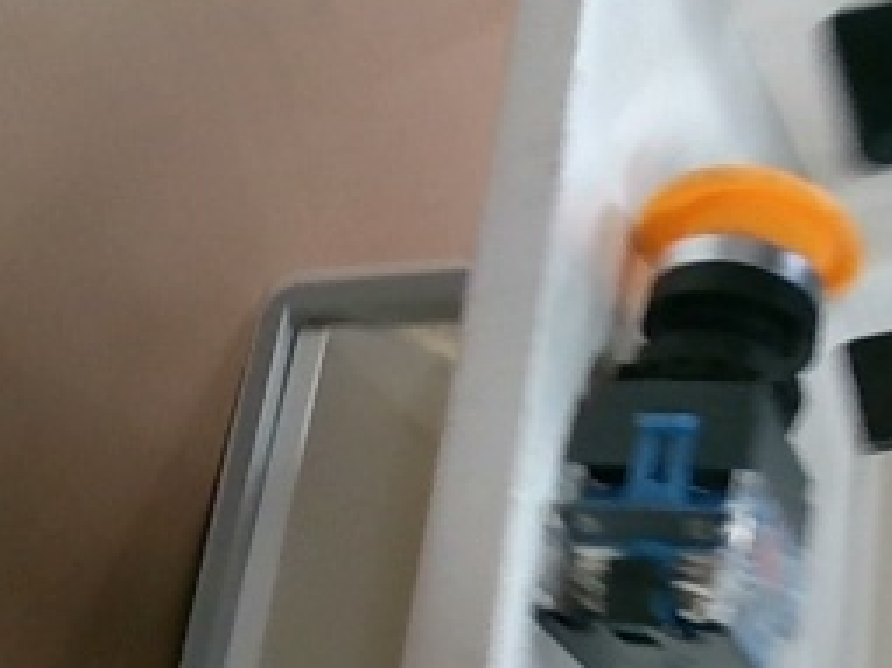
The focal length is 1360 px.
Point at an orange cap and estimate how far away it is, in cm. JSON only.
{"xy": [746, 201], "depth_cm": 22.8}
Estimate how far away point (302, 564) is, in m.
0.462
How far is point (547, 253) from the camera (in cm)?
19.3
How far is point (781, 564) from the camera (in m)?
0.213
